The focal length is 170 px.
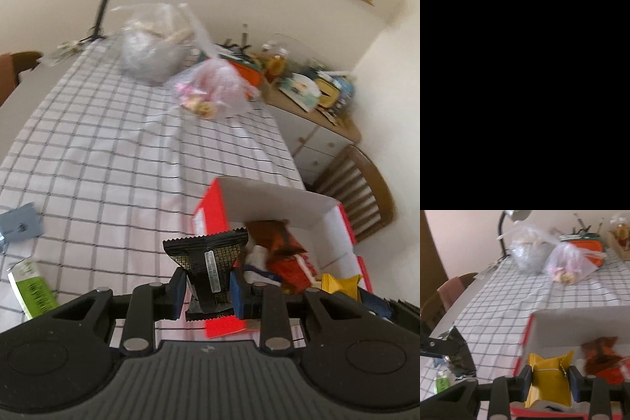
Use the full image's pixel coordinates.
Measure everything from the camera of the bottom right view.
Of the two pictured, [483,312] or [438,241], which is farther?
[438,241]

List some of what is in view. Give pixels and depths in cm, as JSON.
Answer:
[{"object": "crinkled yellow snack packet", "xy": [549, 375], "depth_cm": 12.2}]

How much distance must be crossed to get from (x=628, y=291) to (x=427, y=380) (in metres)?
0.716

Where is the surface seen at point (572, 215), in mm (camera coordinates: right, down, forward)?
(265, -619, 907)

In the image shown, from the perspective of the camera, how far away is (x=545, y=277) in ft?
2.416

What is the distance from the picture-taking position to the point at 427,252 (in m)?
2.190

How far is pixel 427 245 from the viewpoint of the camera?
2.170 meters

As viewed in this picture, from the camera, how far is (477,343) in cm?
50.5

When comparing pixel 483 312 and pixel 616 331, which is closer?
pixel 616 331

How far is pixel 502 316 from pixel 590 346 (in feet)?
1.091

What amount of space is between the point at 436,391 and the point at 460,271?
1126mm

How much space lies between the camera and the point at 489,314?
61.2 centimetres

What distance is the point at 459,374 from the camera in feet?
0.706

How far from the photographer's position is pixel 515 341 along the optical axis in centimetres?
46.5

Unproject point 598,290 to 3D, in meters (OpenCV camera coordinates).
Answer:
(0.254, -0.088, 0.565)

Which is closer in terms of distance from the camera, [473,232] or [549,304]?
[549,304]

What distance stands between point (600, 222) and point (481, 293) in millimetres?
802

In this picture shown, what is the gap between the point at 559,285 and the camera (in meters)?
0.651
